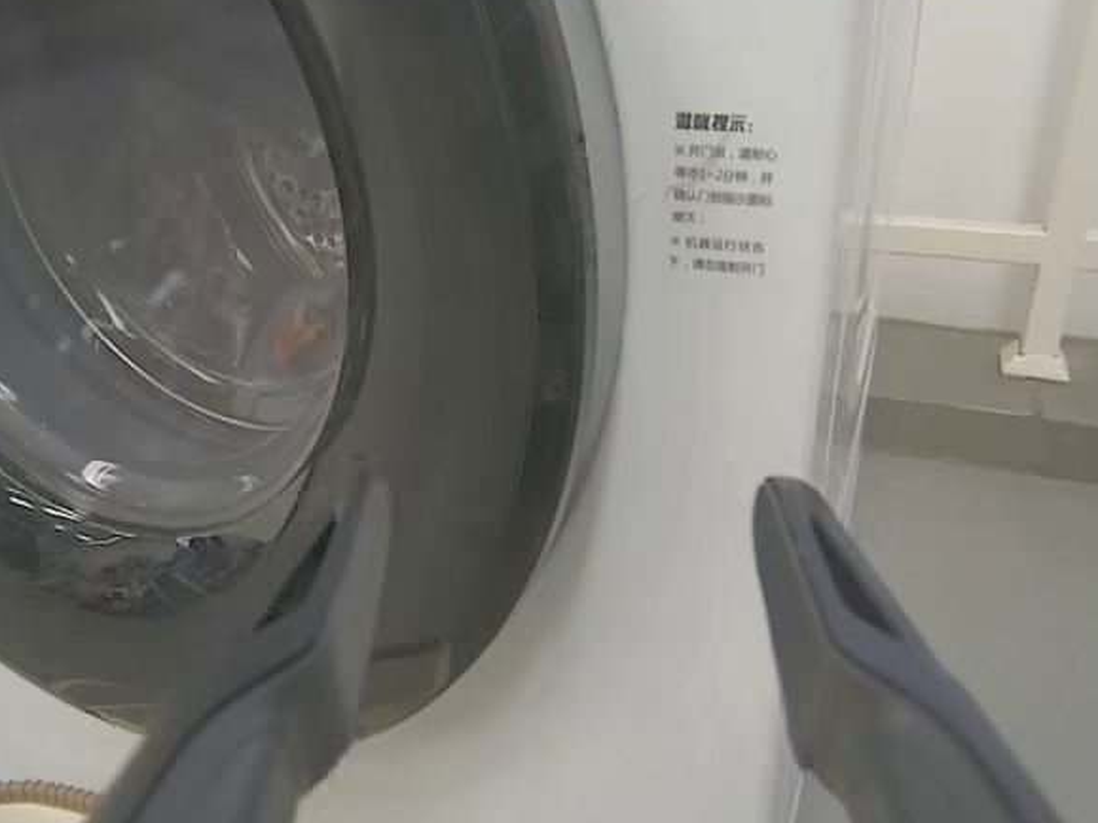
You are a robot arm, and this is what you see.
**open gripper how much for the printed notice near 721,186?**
The span of the printed notice near 721,186 from edge to edge is 3.0 cm.

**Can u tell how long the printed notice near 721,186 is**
Along its longest axis, the printed notice near 721,186 measures 4.7 cm.

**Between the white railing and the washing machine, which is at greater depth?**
Between the white railing and the washing machine, the one lying at greater depth is the white railing.

